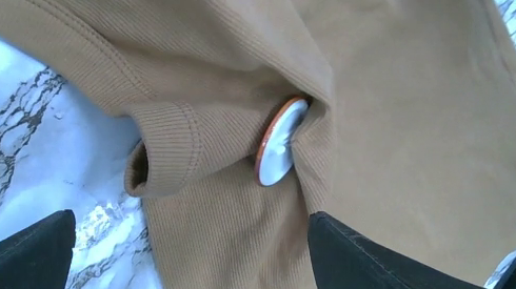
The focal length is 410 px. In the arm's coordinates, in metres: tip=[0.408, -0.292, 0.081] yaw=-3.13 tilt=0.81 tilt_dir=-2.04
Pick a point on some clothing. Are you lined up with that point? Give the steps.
Clothing: at (190, 21)
Going straight down, the gripper lands at: (149, 192)
Gap right in the picture ≈ 0.007 m
Gap up in the picture ≈ 0.071 m
Picture right, in the arm's axes = (cos(yaw), sin(yaw)) = (cos(-3.13), sin(-3.13)) = (-1.000, -0.012)
Picture up, in the arm's axes = (-sin(yaw), cos(yaw)) = (0.012, -1.000)
Move = gap right · picture right + gap up · picture up = 0.007 · (-1.000, -0.012) + 0.071 · (0.012, -1.000) = (-0.006, -0.071) m
New position = tip + move = (0.408, -0.292) + (-0.006, -0.071) = (0.402, -0.363) m
Distance to move = √((-0.006)² + (-0.071)²) = 0.071 m
Lined up (within 0.02 m)? 0.071 ≥ 0.02, so no
